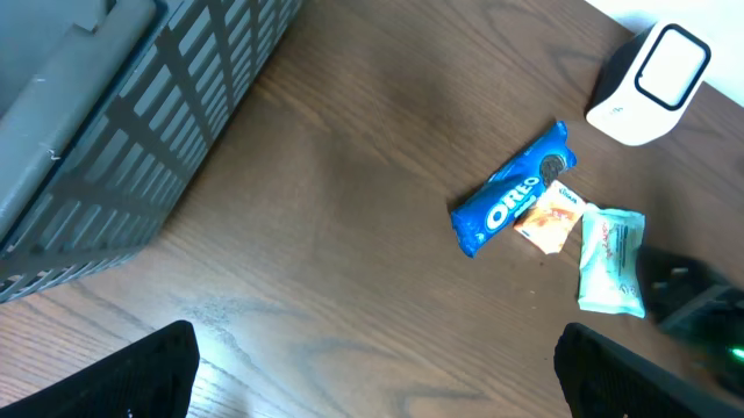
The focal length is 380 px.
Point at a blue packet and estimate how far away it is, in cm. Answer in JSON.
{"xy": [515, 186], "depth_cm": 41.2}
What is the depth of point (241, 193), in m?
0.379
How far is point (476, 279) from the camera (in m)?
0.426
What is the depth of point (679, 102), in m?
0.433
